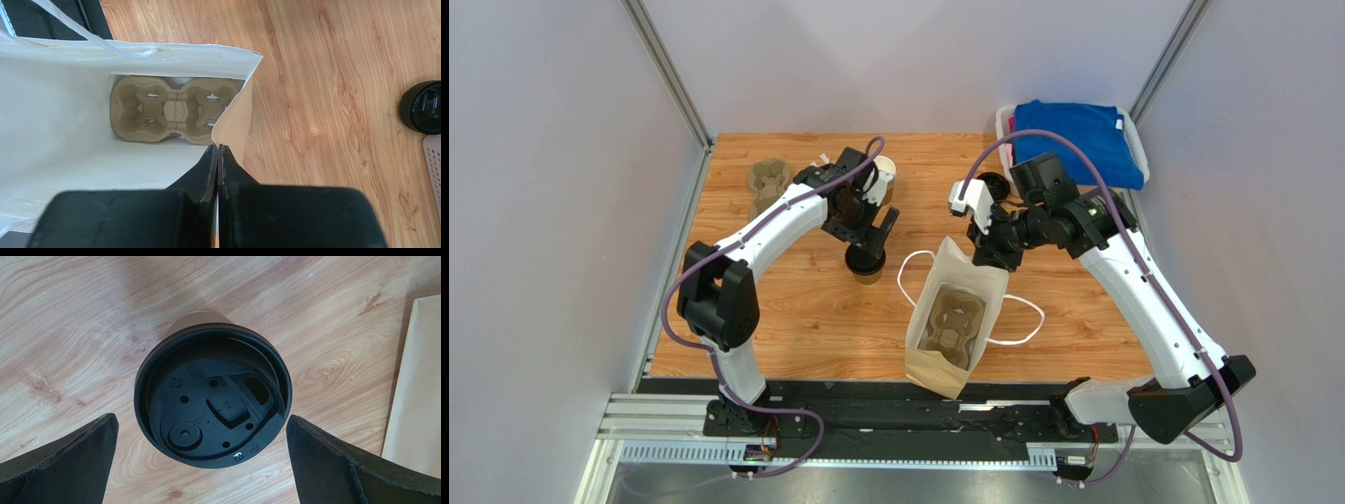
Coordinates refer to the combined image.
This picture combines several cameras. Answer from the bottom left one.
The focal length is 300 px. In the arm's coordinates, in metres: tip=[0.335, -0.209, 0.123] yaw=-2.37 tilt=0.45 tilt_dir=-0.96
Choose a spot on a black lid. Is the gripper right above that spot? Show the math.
Black lid: pixel (212, 398)
Spot straight below the gripper: (200, 412)
Error right in the image ≈ 0.006 m
Error up in the image ≈ 0.007 m
Image right, in the arm's axes = (cos(yaw), sin(yaw)) = (cos(-2.37), sin(-2.37)) = (-0.717, -0.697)
Image up, in the arm's axes = (-sin(yaw), cos(yaw)) = (0.697, -0.717)
Move = error right × image right + error up × image up = 0.006 × (-0.717, -0.697) + 0.007 × (0.697, -0.717) = (0.001, -0.009) m
Goal = tip + move = (0.335, -0.209) + (0.001, -0.009) = (0.336, -0.218) m
Distance to move = √(0.001² + (-0.009)²) = 0.009 m
Lined up (within 0.02 m)? 0.009 < 0.02, so yes
